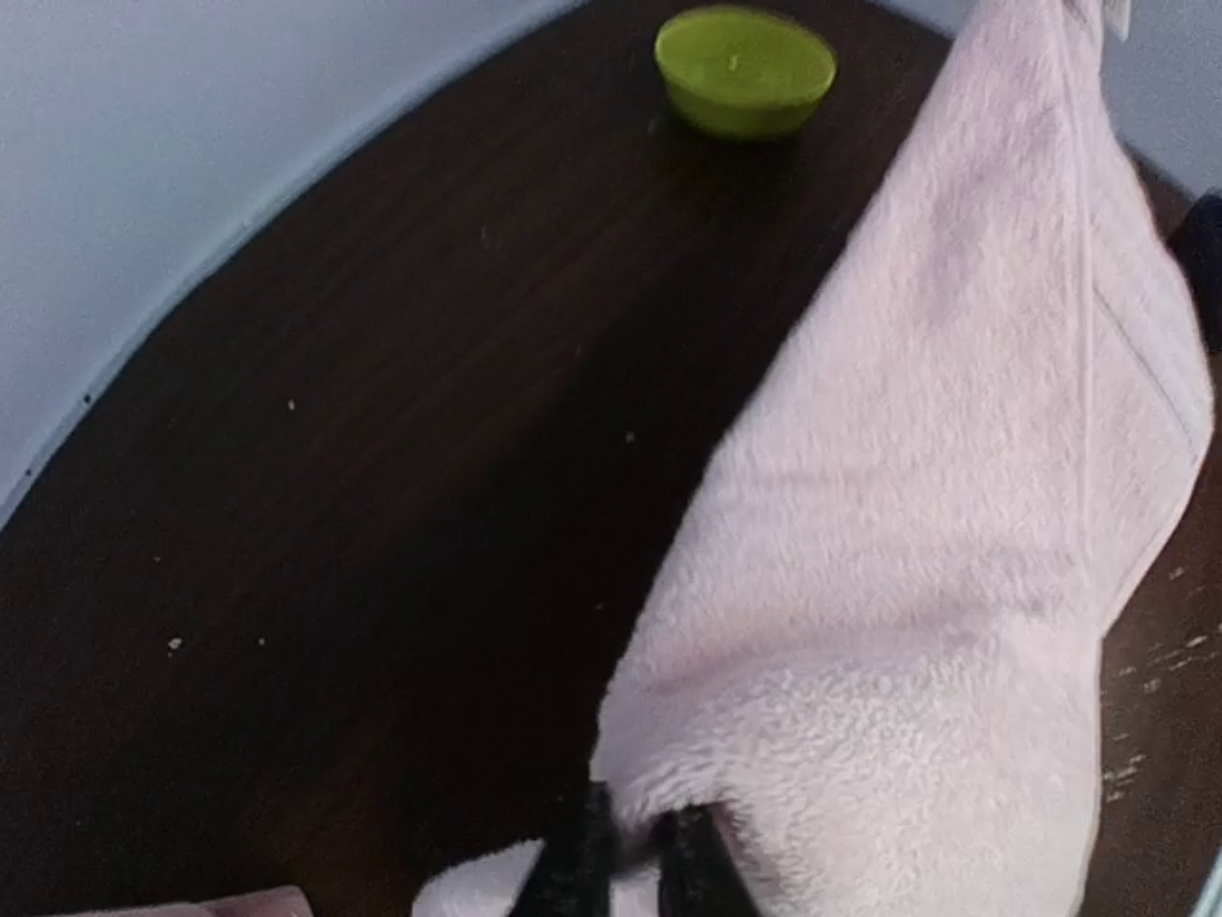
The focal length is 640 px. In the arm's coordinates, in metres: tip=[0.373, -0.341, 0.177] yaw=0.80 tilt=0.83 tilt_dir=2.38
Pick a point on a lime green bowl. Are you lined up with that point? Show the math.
Lime green bowl: pixel (749, 75)
Where the gripper would land if lowered vertically: (633, 811)
Offset right in the image ~ 0.078 m
Offset up in the image ~ 0.417 m
Image right, in the arm's axes = (cos(yaw), sin(yaw)) = (cos(0.80), sin(0.80)) = (0.697, 0.717)
Image up, in the arm's axes = (-sin(yaw), cos(yaw)) = (-0.717, 0.697)
Move = offset right * image right + offset up * image up = 0.078 * (0.697, 0.717) + 0.417 * (-0.717, 0.697) = (-0.245, 0.347) m
Target = tip + move = (0.373, -0.341) + (-0.245, 0.347) = (0.128, 0.006) m
Distance to move = sqrt((-0.245)**2 + 0.347**2) = 0.425 m
Lined up (within 0.02 m)? 0.425 >= 0.02, so no
